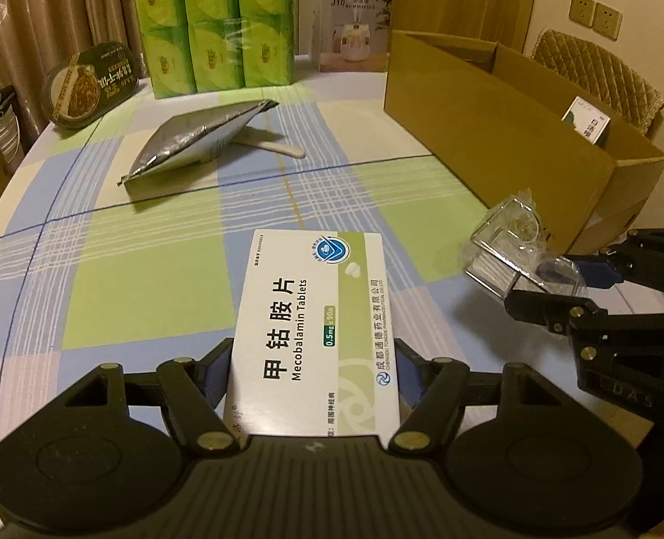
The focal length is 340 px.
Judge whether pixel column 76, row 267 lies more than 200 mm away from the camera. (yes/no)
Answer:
Yes.
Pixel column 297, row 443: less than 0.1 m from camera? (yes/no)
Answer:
Yes.
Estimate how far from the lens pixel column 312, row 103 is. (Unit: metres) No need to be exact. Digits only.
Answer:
0.46
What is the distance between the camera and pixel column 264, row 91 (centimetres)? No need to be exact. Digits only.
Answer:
49
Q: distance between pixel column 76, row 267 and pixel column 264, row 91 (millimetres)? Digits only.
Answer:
398
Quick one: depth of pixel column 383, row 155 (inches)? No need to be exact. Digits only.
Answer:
15
